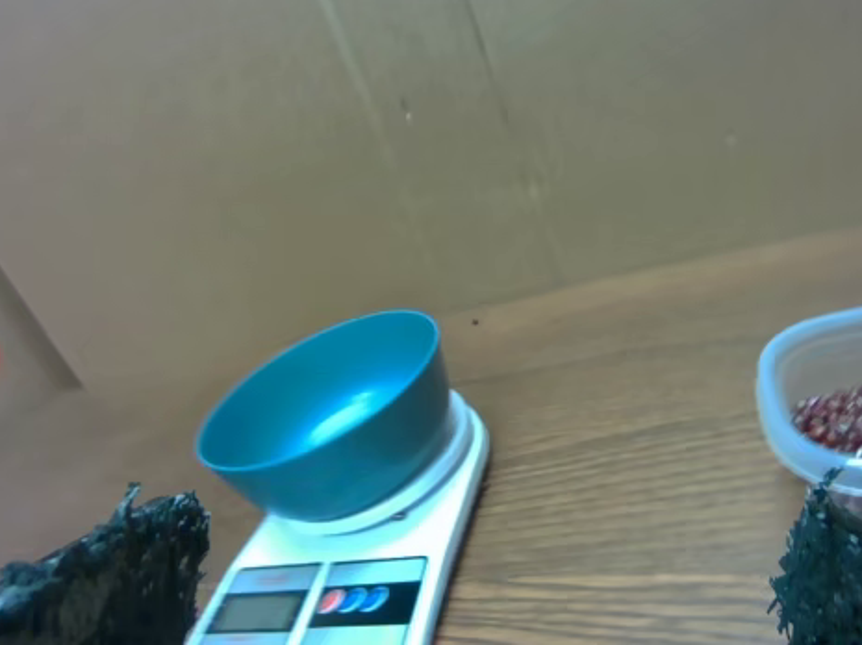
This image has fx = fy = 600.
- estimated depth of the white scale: 34.2 cm
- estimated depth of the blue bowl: 46.2 cm
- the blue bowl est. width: 13.6 cm
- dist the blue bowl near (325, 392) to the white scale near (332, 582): 15.7 cm
